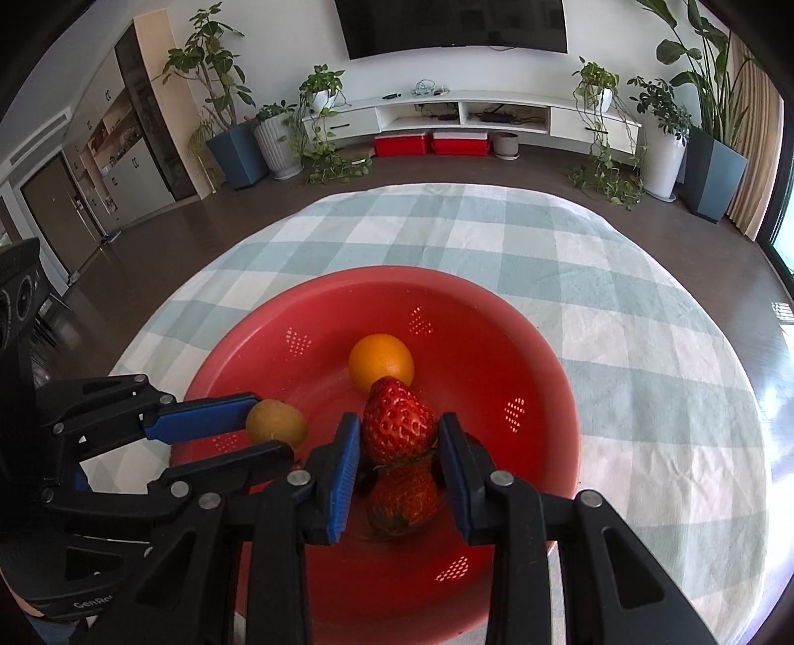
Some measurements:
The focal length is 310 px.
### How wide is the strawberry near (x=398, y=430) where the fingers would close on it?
Roughly 31 millimeters.

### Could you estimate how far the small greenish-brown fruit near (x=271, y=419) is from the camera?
Roughly 119 millimeters.

